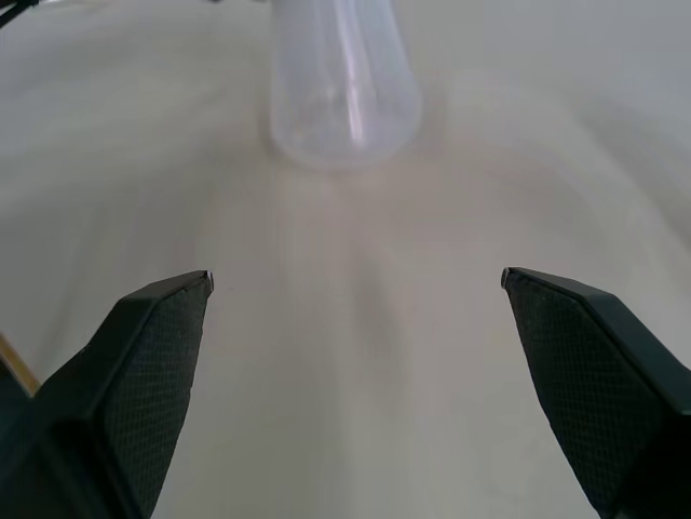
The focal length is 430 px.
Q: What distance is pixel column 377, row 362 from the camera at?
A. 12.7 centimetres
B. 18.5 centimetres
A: B.
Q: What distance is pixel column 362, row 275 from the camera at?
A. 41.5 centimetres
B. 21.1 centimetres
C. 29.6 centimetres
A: B.
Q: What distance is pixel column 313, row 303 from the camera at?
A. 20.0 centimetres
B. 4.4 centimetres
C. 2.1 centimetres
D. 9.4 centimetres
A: A.
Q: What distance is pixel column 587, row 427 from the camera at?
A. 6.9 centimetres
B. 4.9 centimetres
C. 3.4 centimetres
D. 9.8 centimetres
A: A.
